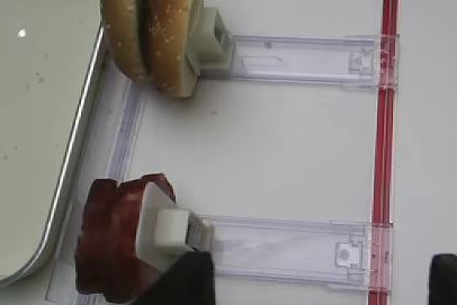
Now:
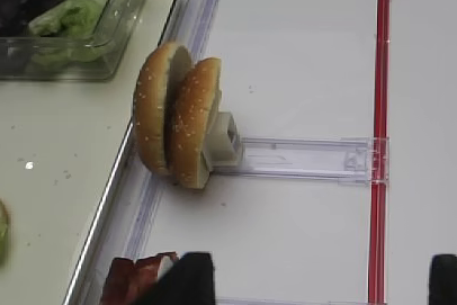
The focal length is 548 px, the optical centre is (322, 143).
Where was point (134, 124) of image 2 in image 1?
[104, 25]
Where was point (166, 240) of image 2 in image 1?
[152, 156]
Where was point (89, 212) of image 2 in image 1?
[66, 123]
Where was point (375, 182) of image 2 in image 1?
[382, 88]
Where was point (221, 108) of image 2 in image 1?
[205, 3]
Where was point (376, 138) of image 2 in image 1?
[385, 36]
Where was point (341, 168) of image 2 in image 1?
[345, 71]
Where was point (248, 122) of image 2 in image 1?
[238, 15]
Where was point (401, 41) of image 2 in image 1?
out of view
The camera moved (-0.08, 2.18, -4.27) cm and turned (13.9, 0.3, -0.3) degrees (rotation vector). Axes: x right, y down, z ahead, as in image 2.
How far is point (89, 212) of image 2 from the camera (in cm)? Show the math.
Same point in image 1: (66, 123)
Lens distortion: small
With the camera's turn undone = (66, 123) rotated by (-13.9, -0.3, 0.3) degrees = (57, 256)
Shift in y = 256 − 212 = 44 px
Pixels from centre = 256 − 143 = 113 px
Depth = (focal length × move down − pixels from centre × move ahead) ÷ shift = (548 × 2.18 − 113 × (-4.27)) ÷ 44 = (1194.64 − (-482.51)) ÷ 44 = 1677.15 ÷ 44 = 38.1 cm
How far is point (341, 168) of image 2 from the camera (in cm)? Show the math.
Same point in image 1: (345, 71)
Lens distortion: small
With the camera's turn undone = (345, 71) rotated by (-13.9, -0.3, 0.3) degrees = (342, 205)
Shift in y = 205 − 168 = 37 px
Pixels from centre = 205 − 143 = 62 px
Depth = (focal length × move down − pixels from centre × move ahead) ÷ shift = (548 × 2.18 − 62 × (-4.27)) ÷ 37 = (1194.64 − (-264.74)) ÷ 37 = 1459.38 ÷ 37 = 39.4 cm
